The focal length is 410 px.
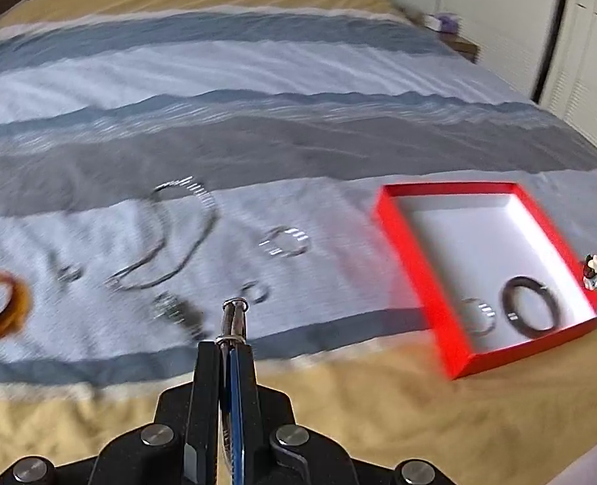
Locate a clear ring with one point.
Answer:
(284,241)

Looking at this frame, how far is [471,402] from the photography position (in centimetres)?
27.7

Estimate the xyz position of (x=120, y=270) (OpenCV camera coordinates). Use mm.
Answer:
(-151, 24, 323)

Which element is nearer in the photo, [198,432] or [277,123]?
[198,432]

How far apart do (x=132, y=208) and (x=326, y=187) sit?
0.684ft

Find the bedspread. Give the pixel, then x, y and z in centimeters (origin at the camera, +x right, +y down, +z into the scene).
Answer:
(149, 118), at (-20.5, -17.7, 52.7)

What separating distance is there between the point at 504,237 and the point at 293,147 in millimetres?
281

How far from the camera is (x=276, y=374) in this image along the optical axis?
278 mm

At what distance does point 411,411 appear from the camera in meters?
0.265

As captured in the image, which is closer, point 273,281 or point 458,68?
point 273,281

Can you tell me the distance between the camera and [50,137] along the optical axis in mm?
479

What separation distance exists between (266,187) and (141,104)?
0.929 ft

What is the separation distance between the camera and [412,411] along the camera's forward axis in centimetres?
26.6

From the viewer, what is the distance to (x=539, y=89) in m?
1.466

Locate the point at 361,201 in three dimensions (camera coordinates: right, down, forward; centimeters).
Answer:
(7.0, -4.5, 44.0)

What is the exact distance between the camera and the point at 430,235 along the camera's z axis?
0.420 metres

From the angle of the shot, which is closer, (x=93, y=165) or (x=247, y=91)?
(x=93, y=165)

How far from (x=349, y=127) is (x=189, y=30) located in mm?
598

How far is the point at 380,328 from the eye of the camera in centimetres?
31.8

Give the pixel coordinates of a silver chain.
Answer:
[169,237]
